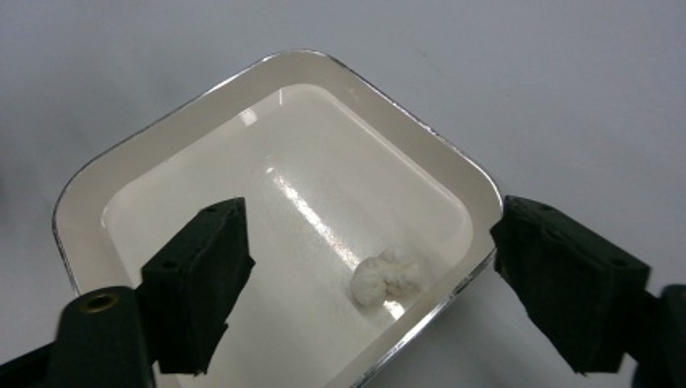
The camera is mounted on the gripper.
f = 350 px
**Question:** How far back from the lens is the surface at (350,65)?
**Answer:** 209 millimeters

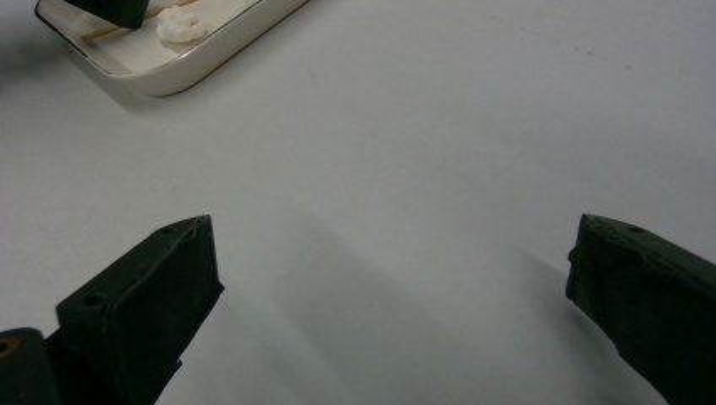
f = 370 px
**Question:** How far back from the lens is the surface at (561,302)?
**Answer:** 98 millimeters

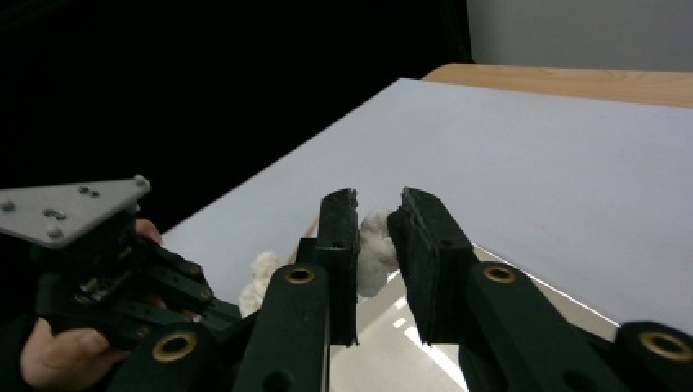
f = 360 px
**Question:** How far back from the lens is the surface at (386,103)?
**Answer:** 561 millimeters

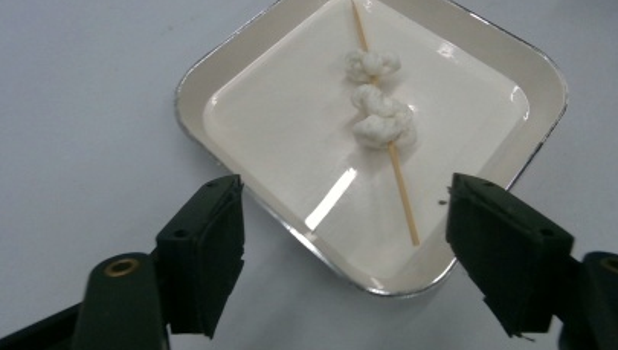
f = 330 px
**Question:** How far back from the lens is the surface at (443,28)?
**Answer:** 187 millimeters

